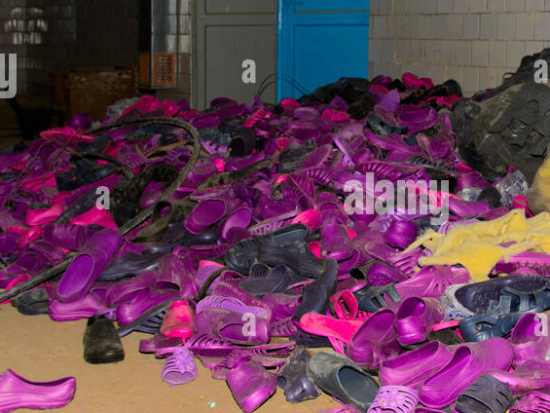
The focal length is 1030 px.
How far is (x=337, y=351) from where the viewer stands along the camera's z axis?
3.54m

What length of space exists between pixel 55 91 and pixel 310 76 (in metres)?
2.90

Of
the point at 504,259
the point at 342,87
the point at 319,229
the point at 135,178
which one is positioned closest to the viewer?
the point at 504,259

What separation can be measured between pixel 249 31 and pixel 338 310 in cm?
619

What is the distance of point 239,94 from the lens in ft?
31.6

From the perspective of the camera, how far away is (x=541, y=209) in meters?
4.37

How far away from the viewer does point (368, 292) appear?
381 centimetres

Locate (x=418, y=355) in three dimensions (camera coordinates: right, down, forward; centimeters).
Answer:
(44, 45, 312)

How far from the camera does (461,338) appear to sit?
11.2ft

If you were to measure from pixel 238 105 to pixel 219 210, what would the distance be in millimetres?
2457

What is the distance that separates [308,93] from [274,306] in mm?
5404

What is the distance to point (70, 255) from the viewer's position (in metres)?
4.78

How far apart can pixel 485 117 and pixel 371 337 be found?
7.23ft

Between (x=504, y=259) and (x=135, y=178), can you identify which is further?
(x=135, y=178)

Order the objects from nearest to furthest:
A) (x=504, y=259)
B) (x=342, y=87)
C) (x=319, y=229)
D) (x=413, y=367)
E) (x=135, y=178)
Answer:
(x=413, y=367)
(x=504, y=259)
(x=319, y=229)
(x=135, y=178)
(x=342, y=87)

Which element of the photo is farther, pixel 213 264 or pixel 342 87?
pixel 342 87

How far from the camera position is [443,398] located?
117 inches

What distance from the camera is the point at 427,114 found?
19.5 ft

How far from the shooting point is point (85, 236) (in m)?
4.85

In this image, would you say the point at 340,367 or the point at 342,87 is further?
the point at 342,87

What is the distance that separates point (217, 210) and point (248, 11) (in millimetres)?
5105

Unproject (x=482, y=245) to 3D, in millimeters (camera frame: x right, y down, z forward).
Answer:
(791, 150, 3894)

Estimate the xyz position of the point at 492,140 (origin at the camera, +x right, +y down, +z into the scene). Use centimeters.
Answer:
(109, -33, 514)
